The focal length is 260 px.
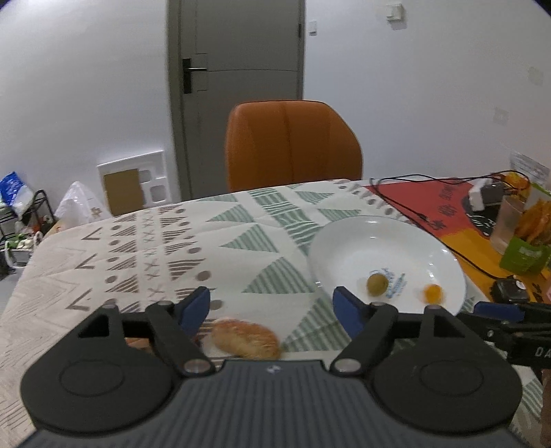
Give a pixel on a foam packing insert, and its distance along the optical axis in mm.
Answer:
(159, 179), 1515 mm

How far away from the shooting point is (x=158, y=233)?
0.383 metres

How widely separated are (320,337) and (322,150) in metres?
0.691

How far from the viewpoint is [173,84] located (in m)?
1.273

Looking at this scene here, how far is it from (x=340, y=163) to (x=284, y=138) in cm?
20.7

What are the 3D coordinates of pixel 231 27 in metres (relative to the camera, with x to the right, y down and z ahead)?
(-0.249, -1.246, 1.193)

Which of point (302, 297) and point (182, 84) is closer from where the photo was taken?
point (302, 297)

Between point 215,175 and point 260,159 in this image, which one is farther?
point 215,175

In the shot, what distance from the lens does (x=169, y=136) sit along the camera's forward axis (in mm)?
1440

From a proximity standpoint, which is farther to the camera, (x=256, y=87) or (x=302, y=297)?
(x=256, y=87)

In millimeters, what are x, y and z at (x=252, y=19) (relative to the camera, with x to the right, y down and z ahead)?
(-127, -1326, 1202)

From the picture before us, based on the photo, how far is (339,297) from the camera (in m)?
0.132

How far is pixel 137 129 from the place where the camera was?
133.6cm

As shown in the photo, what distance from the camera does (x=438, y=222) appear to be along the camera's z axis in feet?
1.442

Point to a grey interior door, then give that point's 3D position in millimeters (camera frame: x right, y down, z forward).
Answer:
(238, 69), at (-215, -1003, 1366)

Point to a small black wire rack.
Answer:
(20, 220)

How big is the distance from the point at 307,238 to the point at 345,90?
116.6 cm

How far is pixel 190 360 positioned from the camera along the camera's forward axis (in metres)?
0.061

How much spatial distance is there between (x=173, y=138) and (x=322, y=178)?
1074 mm

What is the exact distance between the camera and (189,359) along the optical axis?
0.201 feet
